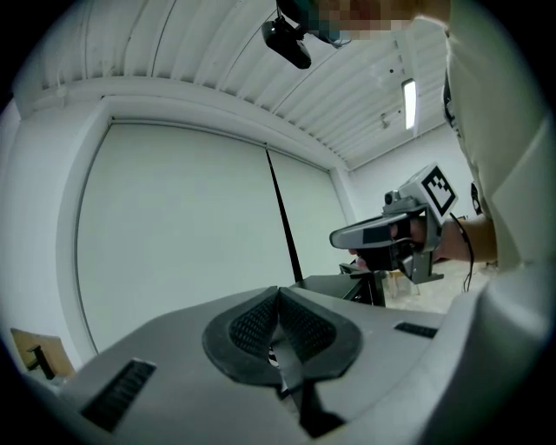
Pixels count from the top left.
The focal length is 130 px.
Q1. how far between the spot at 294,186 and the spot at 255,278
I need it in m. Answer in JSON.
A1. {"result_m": 1.29}

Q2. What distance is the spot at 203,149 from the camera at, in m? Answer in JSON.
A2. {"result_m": 1.08}

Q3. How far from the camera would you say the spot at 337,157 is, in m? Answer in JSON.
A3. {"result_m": 2.81}

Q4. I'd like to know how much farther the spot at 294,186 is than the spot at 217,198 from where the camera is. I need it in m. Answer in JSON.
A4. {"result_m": 0.74}

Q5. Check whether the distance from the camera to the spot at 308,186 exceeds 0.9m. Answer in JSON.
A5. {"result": true}

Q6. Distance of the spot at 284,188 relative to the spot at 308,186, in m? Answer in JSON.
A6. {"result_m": 0.59}

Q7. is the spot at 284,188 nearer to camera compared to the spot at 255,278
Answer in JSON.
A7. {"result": false}

